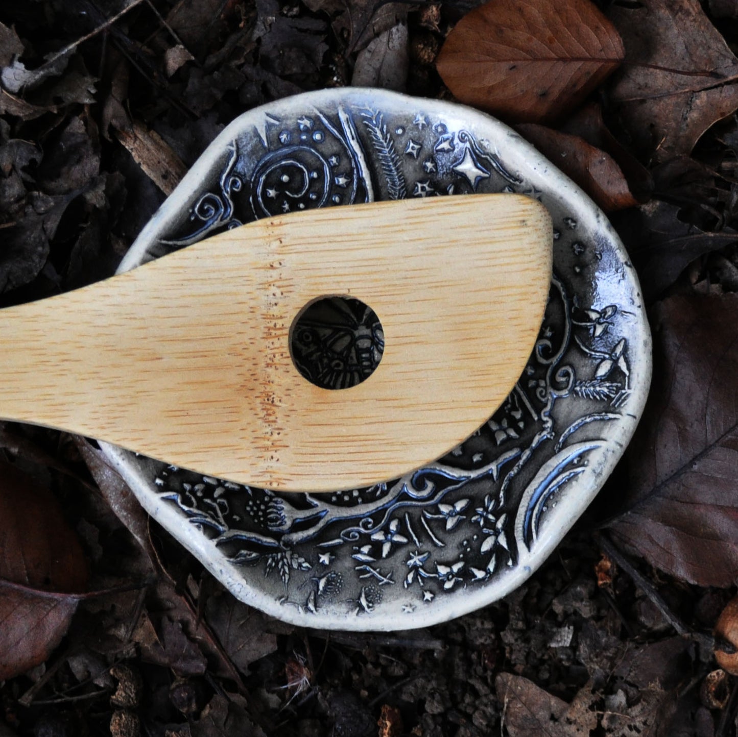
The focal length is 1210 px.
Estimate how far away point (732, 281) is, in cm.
26.3
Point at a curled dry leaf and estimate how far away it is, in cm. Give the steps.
Pixel: (583, 166)
Edge pixels: (524, 123), (635, 204)
Size in pixels = √((635 − 524)² + (204 − 123)²) = 137 px
Real size ≈ 2.9 cm
Depth = focal length × real size / size in pixels = 1210 × 2.9 / 137 = 25.6 cm
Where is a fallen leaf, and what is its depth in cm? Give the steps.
Pixel: (117, 495)
Edge pixels: (77, 436), (156, 558)
Size in pixels = √((156 − 77)² + (558 − 436)²) = 145 px
Real size ≈ 3.3 cm
Depth = focal length × real size / size in pixels = 1210 × 3.3 / 145 = 27.5 cm
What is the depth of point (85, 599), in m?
0.267
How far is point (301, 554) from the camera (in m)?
0.262
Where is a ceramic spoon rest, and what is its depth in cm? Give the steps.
Pixel: (499, 461)
Edge pixels: (399, 96), (410, 627)
Size in pixels = √((410 − 399)² + (627 − 96)²) = 531 px
Real size ≈ 11.4 cm
Depth = focal length × real size / size in pixels = 1210 × 11.4 / 531 = 26.0 cm
